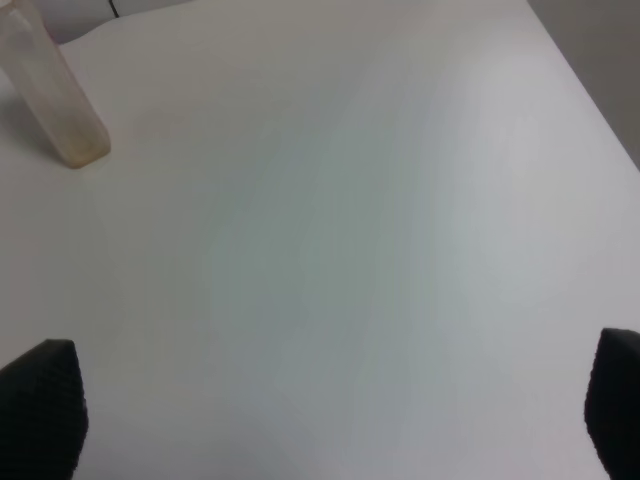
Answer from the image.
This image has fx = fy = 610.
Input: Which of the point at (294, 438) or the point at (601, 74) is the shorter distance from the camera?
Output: point at (294, 438)
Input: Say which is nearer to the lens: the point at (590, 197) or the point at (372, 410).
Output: point at (372, 410)
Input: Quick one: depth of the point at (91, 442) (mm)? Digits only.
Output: 372
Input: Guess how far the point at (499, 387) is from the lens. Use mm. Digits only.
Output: 369
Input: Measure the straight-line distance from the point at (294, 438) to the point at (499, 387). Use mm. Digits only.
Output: 127
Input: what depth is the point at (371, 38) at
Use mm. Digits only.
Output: 609
